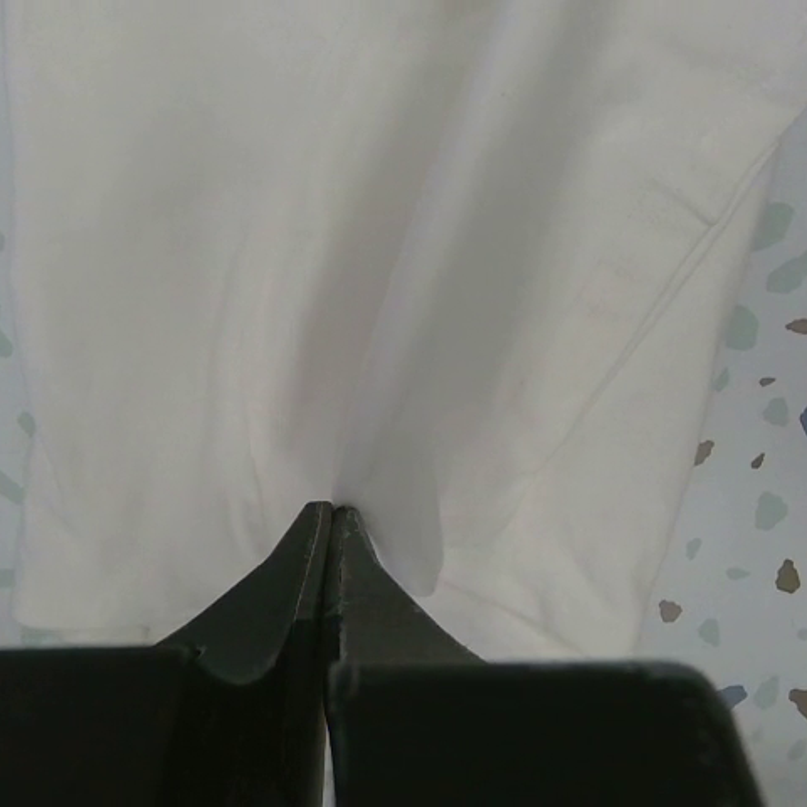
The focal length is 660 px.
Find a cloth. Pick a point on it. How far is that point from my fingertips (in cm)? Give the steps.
Where the fingertips would meet: at (332, 517), depth ~ 14.8 cm
Cloth: at (394, 259), depth ~ 20.1 cm
Ahead = object depth - fingertip depth = 20.1 - 14.8 = 5.3 cm
Right of the fingertips ~ 1.6 cm
Down from the fingertips ~ -7.0 cm
Straight-line distance = sqrt(ahead**2 + right**2 + down**2) = sqrt(5.3**2 + 1.6**2 + (-7.0)**2) = 8.9 cm
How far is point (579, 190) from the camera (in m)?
0.188
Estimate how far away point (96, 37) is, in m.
0.184
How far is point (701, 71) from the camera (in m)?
0.178
